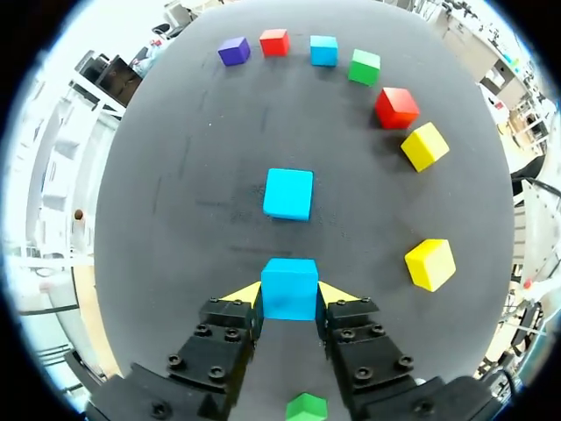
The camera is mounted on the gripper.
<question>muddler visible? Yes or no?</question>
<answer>No</answer>
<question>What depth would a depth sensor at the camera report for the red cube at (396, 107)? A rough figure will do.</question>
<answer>Roughly 12 centimeters</answer>
